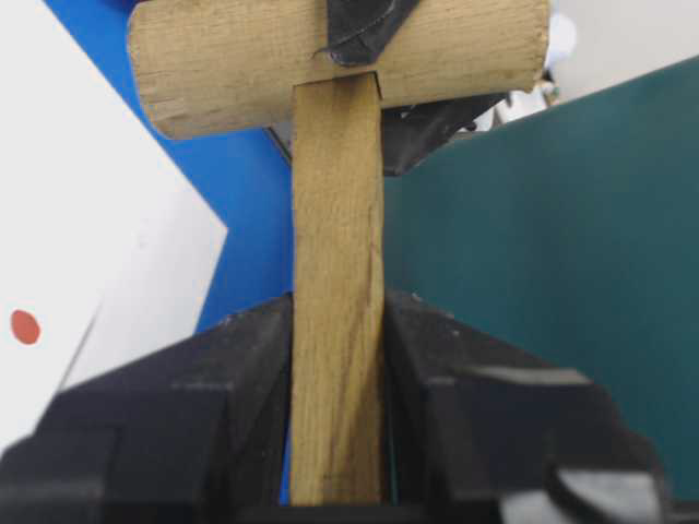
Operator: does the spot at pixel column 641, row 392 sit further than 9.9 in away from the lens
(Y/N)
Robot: Y.
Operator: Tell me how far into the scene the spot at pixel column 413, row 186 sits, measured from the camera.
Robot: 64.8 cm.
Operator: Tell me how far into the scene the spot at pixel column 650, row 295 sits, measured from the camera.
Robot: 46.6 cm.
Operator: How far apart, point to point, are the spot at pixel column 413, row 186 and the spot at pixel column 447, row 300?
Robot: 13.9 cm.
